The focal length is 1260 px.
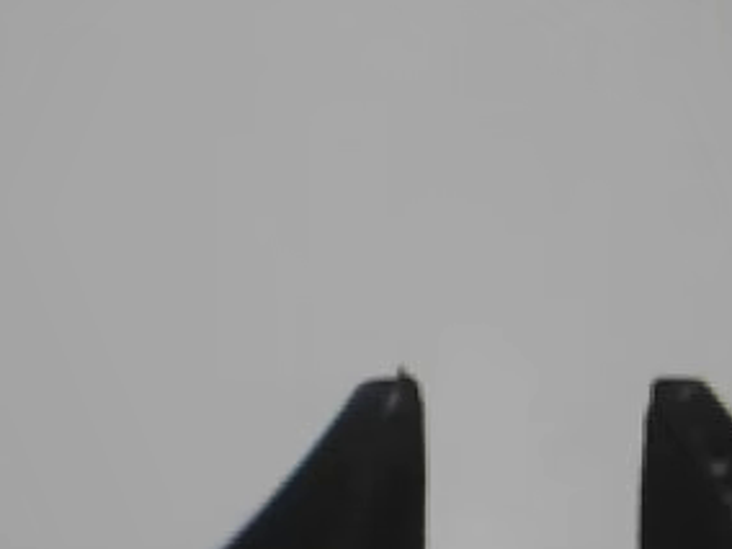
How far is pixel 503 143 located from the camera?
446mm

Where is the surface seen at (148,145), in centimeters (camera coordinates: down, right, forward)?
(-4.7, -7.8, 46.6)

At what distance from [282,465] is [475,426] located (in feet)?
0.191

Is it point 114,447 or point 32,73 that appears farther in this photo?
point 32,73

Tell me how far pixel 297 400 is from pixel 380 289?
46 millimetres

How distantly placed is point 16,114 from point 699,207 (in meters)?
0.252

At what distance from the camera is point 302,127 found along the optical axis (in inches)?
18.17

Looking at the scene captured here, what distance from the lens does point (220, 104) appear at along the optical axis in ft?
1.552

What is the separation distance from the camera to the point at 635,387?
387 mm

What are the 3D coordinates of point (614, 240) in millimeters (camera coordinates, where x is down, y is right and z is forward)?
(-11, 83, 417)

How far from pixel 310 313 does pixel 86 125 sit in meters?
0.123

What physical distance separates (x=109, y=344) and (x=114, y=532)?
6.3cm

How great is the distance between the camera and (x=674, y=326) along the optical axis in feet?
1.301

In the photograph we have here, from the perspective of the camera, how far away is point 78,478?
39.6 cm

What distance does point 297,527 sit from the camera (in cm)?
9.3

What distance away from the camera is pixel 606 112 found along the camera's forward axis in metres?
0.449

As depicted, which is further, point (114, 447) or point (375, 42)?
point (375, 42)

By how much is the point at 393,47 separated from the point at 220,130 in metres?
0.073

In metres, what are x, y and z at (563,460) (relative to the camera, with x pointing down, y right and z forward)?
(0.055, 0.058, 0.377)

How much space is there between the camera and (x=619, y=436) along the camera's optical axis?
0.378 m

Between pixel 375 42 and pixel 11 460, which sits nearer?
pixel 11 460
